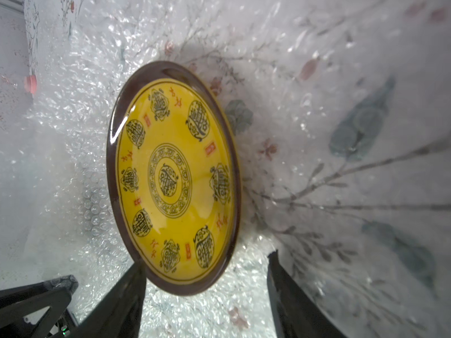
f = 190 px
- sideways + vertical offset from gripper axis to the yellow plate at pixel (174, 180)
Give it in mm.
- 25 millimetres to the left, 18 millimetres up
- Along the direction of approach, how far does the yellow plate at pixel (174, 180) lie ahead of the tips in mm?
- Around 56 millimetres
